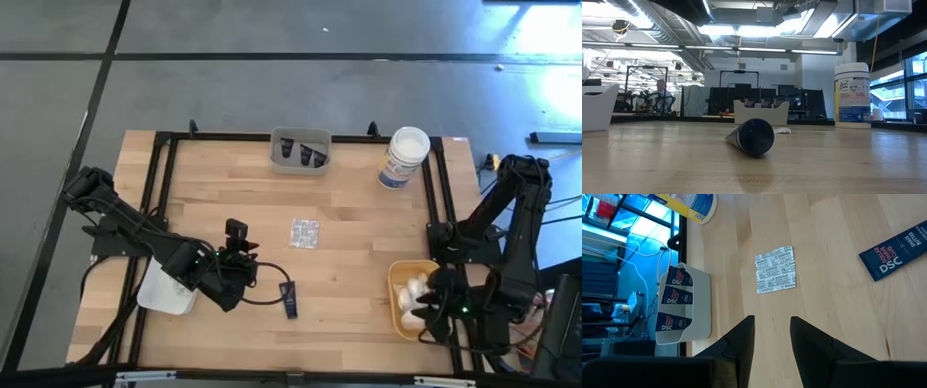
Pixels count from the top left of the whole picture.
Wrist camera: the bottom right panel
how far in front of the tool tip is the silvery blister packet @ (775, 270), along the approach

0.244 m

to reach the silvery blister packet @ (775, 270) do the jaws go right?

Yes

